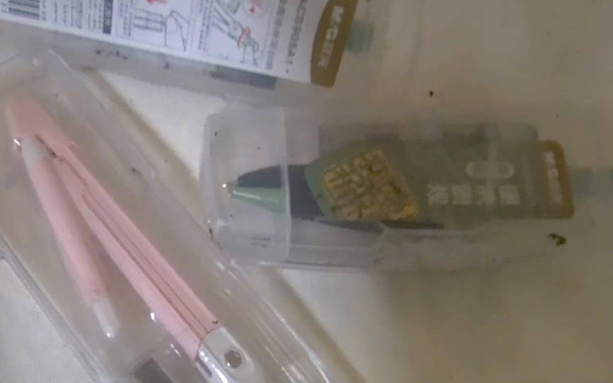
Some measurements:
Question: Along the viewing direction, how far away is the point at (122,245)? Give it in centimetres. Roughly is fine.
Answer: Looks like 13 cm.

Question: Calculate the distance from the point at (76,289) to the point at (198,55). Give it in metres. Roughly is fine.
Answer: I'd say 0.08 m.

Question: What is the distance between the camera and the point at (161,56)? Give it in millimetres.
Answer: Close to 151 mm.

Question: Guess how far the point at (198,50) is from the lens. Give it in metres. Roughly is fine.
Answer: Its depth is about 0.15 m.

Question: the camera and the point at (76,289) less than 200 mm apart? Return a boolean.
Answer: true

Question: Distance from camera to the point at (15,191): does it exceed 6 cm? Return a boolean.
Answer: true

